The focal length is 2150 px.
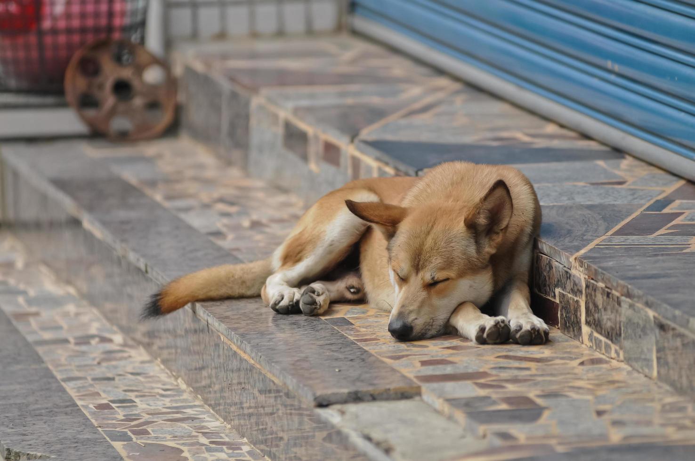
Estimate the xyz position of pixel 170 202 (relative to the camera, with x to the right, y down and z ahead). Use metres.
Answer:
(-1.08, -0.17, 13.16)

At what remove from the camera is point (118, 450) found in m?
8.51

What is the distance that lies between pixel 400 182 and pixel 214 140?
6.49 meters

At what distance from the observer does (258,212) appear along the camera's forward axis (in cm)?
1270

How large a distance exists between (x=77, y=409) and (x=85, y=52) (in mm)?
6892

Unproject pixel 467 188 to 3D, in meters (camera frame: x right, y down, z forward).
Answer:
(0.49, -0.17, 8.70)

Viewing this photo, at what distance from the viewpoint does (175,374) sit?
34.5 ft

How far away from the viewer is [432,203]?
8.43m

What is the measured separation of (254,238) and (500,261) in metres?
3.28

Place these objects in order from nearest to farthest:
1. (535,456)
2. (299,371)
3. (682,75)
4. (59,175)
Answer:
(535,456) < (299,371) < (682,75) < (59,175)

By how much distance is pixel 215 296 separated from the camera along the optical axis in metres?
9.58

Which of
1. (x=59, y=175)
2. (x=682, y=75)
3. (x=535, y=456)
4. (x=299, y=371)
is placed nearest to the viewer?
(x=535, y=456)

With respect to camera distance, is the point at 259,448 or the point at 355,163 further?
the point at 355,163

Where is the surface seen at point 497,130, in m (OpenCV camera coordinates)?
(0.87, -0.58, 12.48)

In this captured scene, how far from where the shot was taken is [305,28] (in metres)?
18.1

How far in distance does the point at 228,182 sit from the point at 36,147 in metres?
2.22

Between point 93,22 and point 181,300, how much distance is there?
286 inches

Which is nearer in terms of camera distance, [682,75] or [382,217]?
[382,217]

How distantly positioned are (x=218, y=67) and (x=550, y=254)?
24.3 feet

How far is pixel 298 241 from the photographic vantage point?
9.48 metres

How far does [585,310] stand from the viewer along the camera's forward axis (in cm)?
827

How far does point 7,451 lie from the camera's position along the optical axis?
8437mm

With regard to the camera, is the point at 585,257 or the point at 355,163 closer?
the point at 585,257
